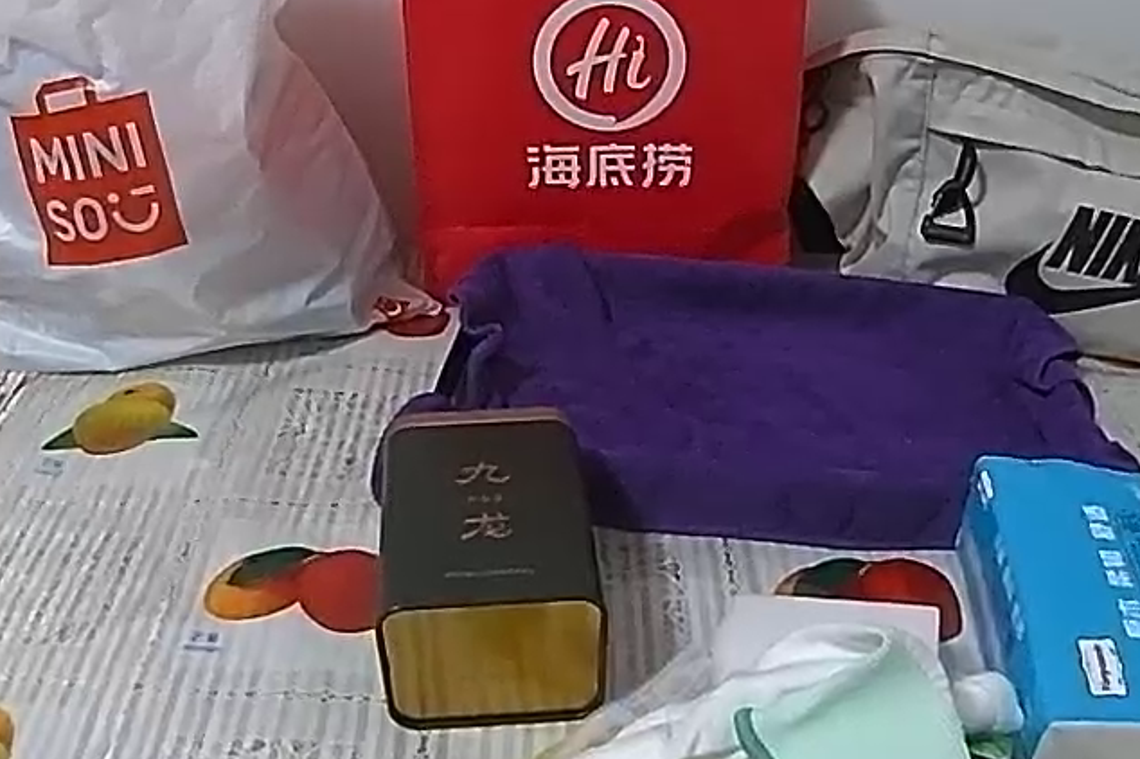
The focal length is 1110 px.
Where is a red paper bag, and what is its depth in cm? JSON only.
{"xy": [610, 69], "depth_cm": 58.7}
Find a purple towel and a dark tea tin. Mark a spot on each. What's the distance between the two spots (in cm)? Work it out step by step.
Purple towel: pixel (763, 392), depth ≈ 59.5 cm
Dark tea tin: pixel (488, 572), depth ≈ 38.6 cm
Difference across the image ≈ 15.6 cm
Depth difference = 59.5 − 38.6 = 20.9 cm
Distance = √(difference across the image² + depth difference²) = √(15.6² + 20.9²) = 26.1 cm
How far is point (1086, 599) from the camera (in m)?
0.388
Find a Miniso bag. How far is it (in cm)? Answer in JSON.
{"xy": [115, 123], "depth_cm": 48.7}
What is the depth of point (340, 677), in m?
0.431
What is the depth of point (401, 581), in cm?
38.3
